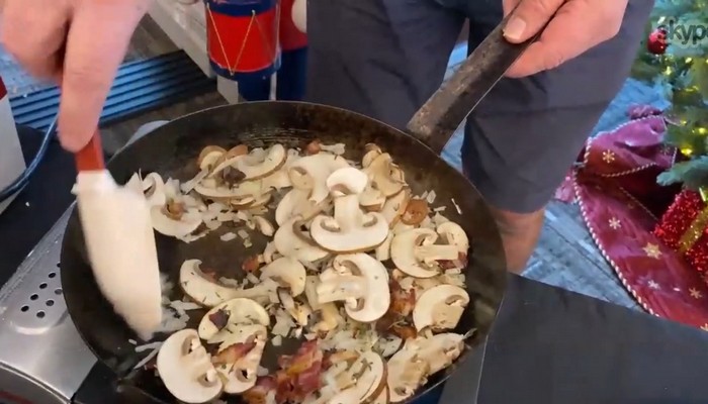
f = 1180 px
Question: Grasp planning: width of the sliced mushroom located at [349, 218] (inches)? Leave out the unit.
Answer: 1.9

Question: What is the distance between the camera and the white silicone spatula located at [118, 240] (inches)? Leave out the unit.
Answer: 27.5

